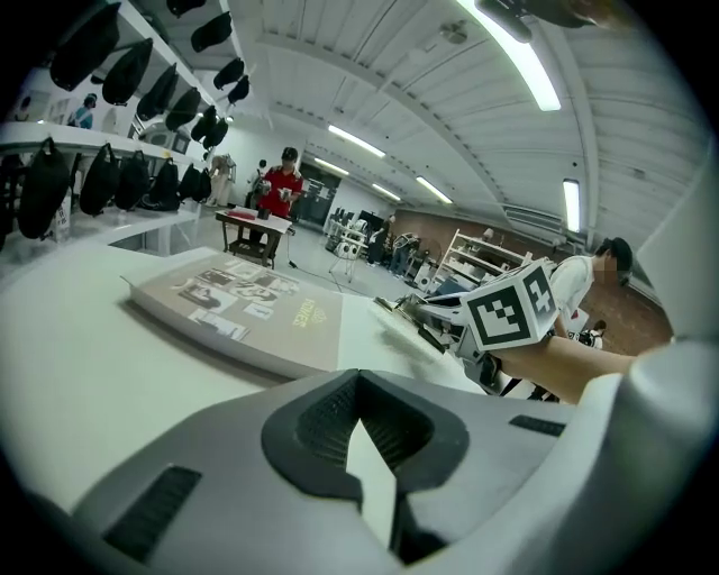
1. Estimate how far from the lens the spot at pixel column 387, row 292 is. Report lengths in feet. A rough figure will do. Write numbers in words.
Ten feet.
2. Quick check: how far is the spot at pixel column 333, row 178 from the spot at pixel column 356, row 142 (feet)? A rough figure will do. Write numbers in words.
Seven feet.
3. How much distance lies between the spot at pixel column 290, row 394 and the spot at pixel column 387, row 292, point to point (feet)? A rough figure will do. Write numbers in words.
Ten feet.
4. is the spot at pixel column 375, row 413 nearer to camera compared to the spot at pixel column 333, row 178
Yes.
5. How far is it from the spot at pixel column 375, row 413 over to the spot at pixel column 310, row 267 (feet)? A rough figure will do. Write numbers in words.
Nine feet.
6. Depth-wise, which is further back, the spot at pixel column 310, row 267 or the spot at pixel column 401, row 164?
The spot at pixel column 401, row 164.
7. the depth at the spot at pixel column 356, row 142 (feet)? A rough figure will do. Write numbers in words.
Nine feet.
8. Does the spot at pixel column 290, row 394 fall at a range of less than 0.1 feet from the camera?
No.
